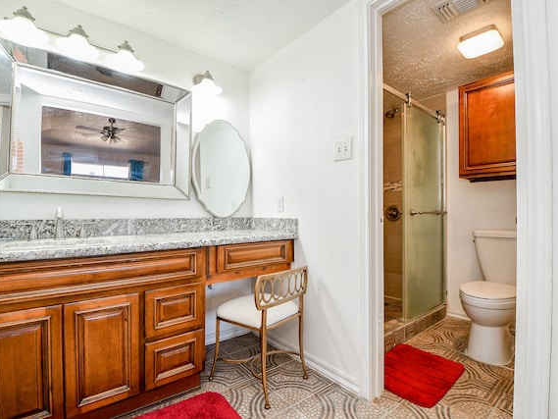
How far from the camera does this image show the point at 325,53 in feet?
5.71

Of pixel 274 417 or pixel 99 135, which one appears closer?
pixel 274 417

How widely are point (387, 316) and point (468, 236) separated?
3.39ft

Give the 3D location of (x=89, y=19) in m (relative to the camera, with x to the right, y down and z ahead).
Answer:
(-1.12, -1.12, 1.69)

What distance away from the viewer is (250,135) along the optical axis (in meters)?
2.36

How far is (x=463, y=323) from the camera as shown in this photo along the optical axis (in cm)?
251

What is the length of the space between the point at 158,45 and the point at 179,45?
0.15 meters

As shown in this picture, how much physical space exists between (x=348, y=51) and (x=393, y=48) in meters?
0.60

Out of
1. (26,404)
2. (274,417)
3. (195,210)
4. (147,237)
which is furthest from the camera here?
(195,210)

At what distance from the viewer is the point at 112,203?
1.77 m

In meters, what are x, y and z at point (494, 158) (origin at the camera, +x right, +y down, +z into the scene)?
(1.62, -0.38, 2.17)

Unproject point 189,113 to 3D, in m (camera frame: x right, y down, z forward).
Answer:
(-0.64, -0.68, 2.05)

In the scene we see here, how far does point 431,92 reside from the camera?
272 centimetres

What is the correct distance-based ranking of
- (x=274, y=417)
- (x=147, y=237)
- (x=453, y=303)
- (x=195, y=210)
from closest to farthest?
(x=274, y=417) < (x=147, y=237) < (x=195, y=210) < (x=453, y=303)

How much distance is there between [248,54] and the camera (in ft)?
6.92

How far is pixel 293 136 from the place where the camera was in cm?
196

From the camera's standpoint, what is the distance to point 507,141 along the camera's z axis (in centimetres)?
210

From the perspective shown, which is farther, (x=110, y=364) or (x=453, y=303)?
(x=453, y=303)

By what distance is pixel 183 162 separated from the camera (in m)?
2.03

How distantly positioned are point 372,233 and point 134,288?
1200 millimetres

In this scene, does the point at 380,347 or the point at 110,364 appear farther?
the point at 380,347

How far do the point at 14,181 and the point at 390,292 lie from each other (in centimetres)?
302

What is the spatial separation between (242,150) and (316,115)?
739mm
